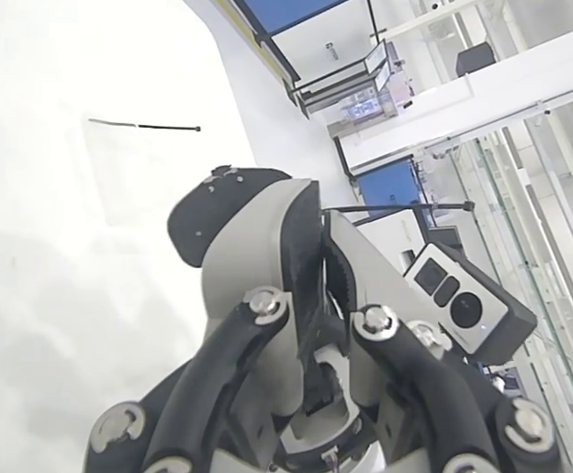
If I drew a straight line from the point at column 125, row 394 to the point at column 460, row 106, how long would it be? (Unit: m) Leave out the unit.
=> 3.60
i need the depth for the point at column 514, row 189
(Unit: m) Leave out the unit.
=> 4.80
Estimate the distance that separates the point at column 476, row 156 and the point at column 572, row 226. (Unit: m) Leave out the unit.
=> 1.31
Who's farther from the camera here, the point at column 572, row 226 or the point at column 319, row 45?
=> point at column 572, row 226
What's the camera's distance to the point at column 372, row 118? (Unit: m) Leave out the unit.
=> 3.82
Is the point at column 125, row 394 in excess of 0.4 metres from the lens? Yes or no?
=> no
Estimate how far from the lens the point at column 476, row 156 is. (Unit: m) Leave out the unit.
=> 4.92
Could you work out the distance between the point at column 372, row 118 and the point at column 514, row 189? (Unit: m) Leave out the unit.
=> 2.24
